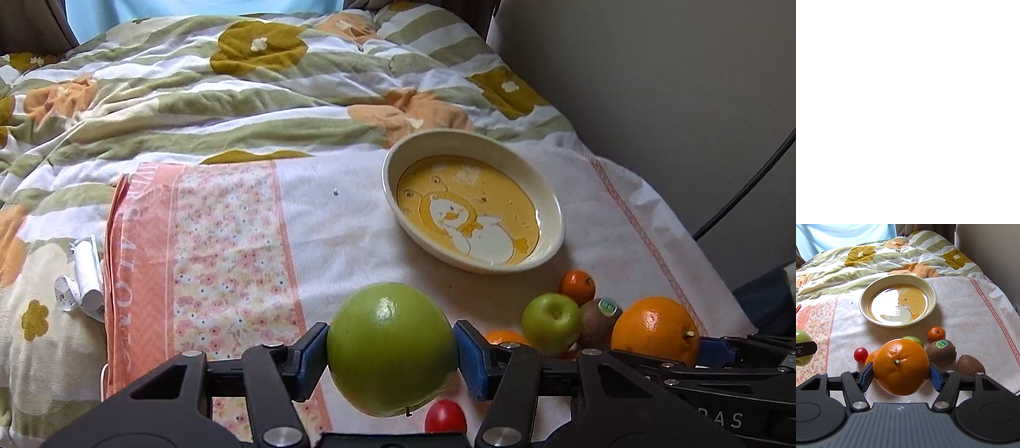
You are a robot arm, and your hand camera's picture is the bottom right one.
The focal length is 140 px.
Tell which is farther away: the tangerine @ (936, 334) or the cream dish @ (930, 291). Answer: That would be the cream dish.
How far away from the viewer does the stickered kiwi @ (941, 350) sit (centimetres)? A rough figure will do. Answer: Looks like 25 centimetres.
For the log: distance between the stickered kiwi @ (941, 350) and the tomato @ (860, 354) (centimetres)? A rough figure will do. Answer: About 16 centimetres apart.
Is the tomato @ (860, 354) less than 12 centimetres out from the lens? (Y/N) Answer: N
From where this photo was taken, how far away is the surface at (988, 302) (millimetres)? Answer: Approximately 366 millimetres.
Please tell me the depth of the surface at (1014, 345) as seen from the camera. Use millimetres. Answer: Somewhere near 283 millimetres.
